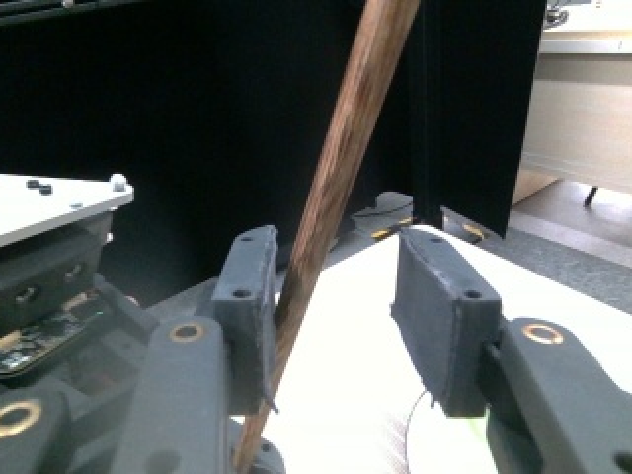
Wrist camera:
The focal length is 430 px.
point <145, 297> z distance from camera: 4.4 ft.
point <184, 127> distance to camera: 4.0 ft.
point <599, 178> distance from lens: 4.9 ft.
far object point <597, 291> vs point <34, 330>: Point <597, 291>.
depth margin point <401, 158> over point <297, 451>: 4.5 ft.
